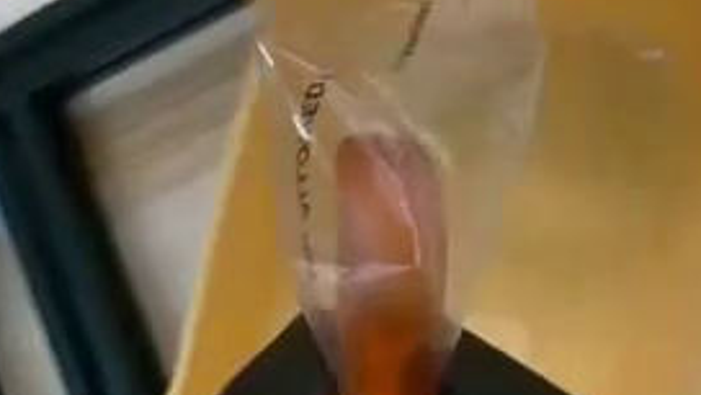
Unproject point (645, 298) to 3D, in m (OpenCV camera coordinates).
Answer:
(0.066, 0.022, 0.190)

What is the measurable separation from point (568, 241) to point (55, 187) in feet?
0.434

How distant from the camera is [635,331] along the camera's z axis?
0.191 meters

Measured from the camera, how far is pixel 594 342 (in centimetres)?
19.5

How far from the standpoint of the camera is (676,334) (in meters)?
0.183

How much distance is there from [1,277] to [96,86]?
63mm

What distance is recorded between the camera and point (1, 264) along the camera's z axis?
9.37 inches

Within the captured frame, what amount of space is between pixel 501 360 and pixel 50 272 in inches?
6.45

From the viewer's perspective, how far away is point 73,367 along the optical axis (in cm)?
21.8

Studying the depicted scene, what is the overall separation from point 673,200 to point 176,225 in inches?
5.04

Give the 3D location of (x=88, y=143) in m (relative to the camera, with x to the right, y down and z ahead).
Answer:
(-0.076, -0.016, 0.238)

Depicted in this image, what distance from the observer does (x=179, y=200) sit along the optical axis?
0.761 feet

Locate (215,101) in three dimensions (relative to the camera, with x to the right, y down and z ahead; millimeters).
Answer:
(-37, -26, 228)

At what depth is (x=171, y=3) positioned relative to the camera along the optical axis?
0.714 feet

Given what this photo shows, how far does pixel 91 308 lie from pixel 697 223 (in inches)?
5.91

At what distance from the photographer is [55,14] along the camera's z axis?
0.218 meters

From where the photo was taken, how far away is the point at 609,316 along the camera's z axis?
7.63 inches
